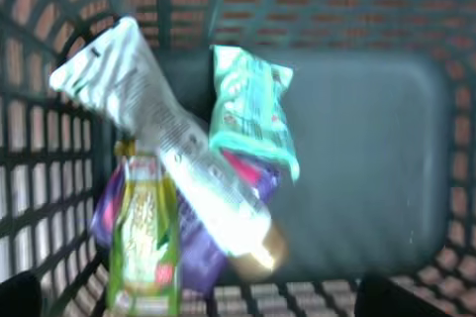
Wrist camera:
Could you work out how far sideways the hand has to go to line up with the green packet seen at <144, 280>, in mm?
42 millimetres to the left.

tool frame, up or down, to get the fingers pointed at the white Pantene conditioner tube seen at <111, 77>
Up.

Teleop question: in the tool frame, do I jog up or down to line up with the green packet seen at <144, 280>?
Down.

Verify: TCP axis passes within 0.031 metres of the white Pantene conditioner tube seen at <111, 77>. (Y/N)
N.

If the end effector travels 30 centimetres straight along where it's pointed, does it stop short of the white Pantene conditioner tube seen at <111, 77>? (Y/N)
N.

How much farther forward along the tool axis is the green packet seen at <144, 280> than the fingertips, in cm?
14.0 centimetres.

